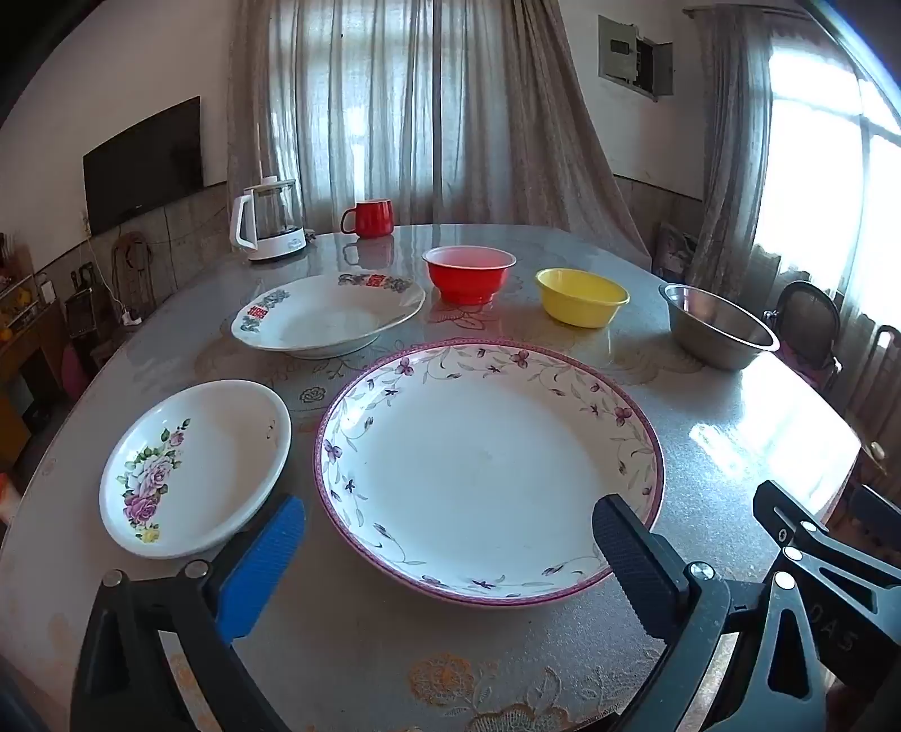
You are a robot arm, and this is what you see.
Depth to the kettle, please.
=> 56.5 cm
Of the two, the red mug and the red-patterned plate at column 329, row 316, which one is farther back?
=> the red mug
How wide is the red bowl, so I know how far to open the claw?
=> 9.3 cm
the small rose plate at column 197, row 468 or the red bowl nearer to camera
=> the small rose plate
